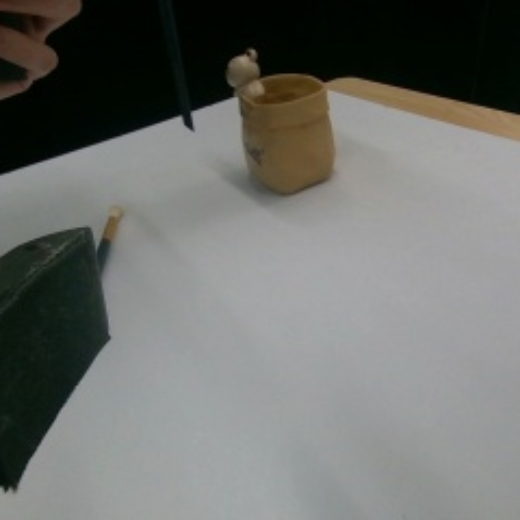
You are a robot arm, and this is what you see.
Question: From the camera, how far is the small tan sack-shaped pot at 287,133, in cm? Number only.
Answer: 36.0

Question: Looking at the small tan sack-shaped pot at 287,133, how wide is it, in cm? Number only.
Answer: 7.1

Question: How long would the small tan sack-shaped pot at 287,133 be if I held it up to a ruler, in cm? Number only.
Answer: 10.5

